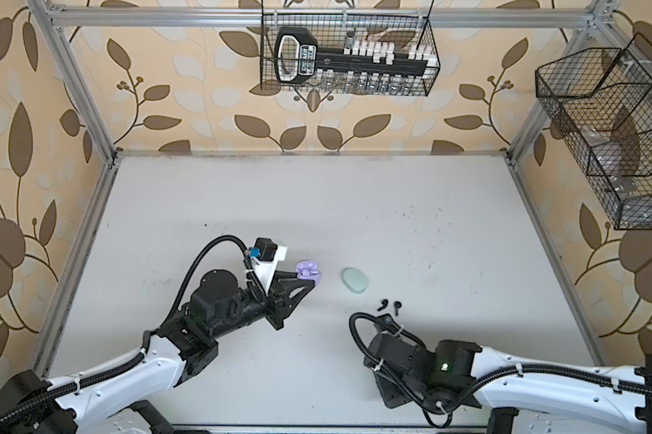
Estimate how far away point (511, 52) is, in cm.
101.0
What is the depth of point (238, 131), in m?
1.20
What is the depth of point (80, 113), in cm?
112.3
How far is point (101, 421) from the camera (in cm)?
49.7
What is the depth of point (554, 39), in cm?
98.9
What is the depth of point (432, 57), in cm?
83.9
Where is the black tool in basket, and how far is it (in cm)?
(299, 56), 84.8 cm
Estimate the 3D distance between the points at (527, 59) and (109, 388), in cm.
109.5
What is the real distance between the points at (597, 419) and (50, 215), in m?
1.05
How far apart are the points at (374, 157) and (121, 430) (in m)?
0.90
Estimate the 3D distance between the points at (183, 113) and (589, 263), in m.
1.06
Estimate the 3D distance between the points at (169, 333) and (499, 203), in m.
0.90
